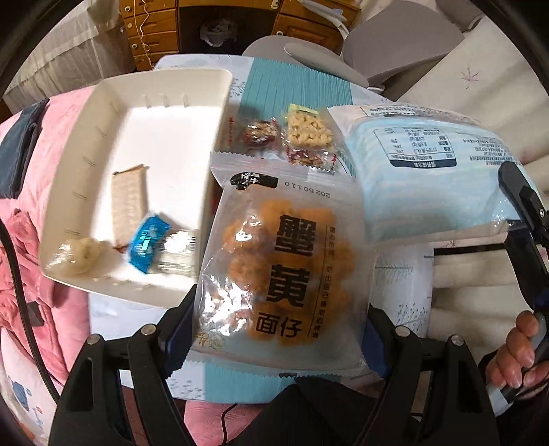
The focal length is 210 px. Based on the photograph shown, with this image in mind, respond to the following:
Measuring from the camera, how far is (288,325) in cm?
8.5

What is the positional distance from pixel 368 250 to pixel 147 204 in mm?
293

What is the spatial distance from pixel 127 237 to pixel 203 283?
23.7 centimetres

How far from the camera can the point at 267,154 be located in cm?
31.9

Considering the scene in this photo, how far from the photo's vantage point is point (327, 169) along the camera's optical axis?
0.326m

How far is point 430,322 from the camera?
1.146 feet

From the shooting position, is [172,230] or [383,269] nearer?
[172,230]

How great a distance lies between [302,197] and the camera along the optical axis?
10.0 cm

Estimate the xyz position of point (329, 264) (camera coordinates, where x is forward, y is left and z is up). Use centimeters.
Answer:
(9.2, -2.5, -1.4)

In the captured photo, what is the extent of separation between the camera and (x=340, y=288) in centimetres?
9.1

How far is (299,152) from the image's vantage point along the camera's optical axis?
0.303 m

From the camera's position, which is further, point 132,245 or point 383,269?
point 383,269

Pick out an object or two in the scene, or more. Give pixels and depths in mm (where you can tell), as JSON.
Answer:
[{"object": "white tray", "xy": [85, 206]}, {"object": "pale blue pack", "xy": [422, 178]}, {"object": "pink quilt", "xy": [59, 137]}, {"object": "blue candy", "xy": [148, 241], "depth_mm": 234}, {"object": "flat wafer", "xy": [129, 202], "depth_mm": 262}, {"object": "table", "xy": [402, 284], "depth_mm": 345}]

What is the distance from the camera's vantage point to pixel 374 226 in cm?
10.2

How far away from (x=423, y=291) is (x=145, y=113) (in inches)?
25.69

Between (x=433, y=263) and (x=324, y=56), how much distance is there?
21.64 inches

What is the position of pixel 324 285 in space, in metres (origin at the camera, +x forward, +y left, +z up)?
(0.089, -0.022, -0.023)

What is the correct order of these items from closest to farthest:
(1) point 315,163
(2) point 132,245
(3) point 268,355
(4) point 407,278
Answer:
(3) point 268,355 → (2) point 132,245 → (1) point 315,163 → (4) point 407,278
